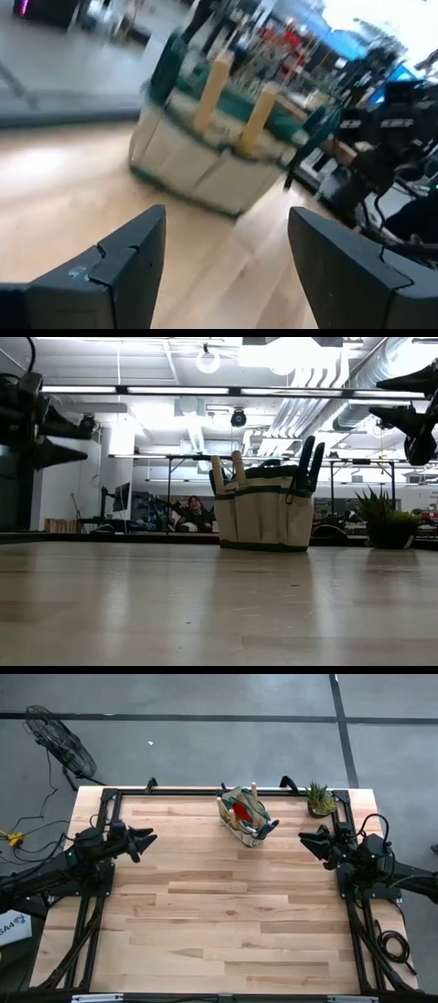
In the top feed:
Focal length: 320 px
In the gripper's forward direction, the gap from the tips to the bag @ (x=211, y=147) measures 256 millimetres.
